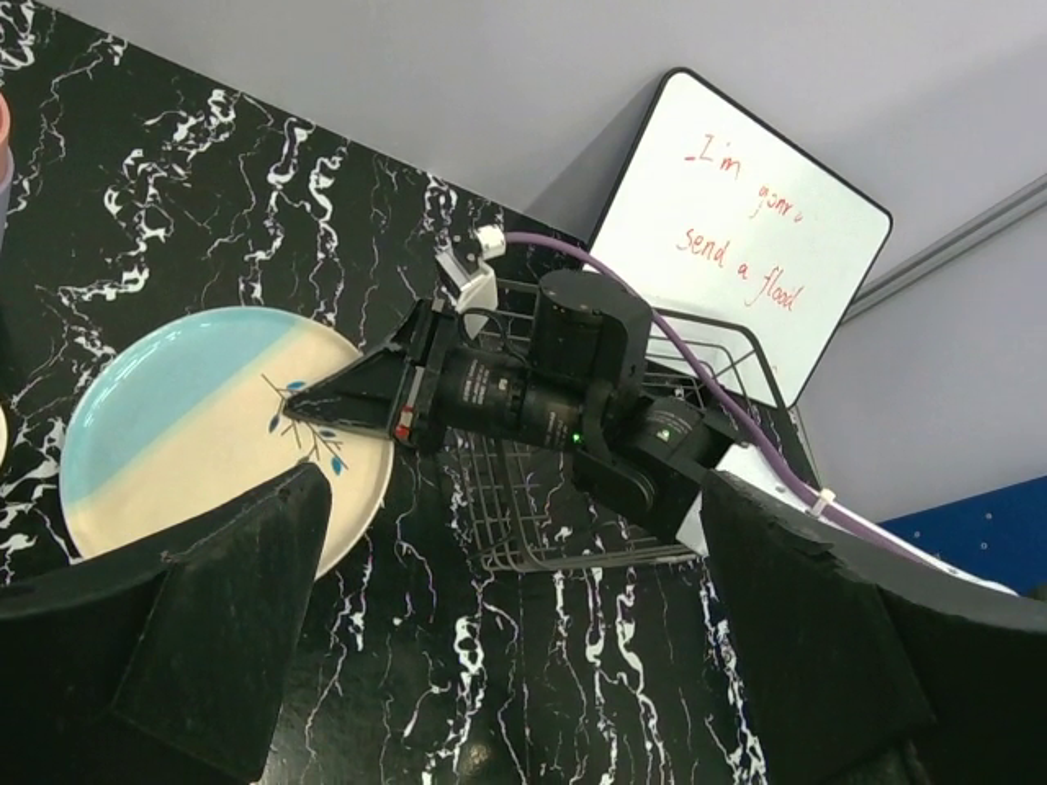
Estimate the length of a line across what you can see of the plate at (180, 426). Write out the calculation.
Actual span ≈ 20.3 cm
Edges: (70, 423), (393, 450)
Span in pixels = √((393 − 70)² + (450 − 423)²) = 324 px
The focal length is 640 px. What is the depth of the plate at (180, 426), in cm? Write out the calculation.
Distance from the camera = focal length × actual span ÷ span in pixels = 640 × 20.3 ÷ 324 = 40.1 cm
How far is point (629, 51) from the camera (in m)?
0.625
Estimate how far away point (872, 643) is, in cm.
7.8
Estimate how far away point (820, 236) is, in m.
0.797
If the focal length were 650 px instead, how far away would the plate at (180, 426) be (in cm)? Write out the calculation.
Distance from the camera = focal length × actual span ÷ span in pixels = 650 × 20.3 ÷ 324 = 40.7 cm
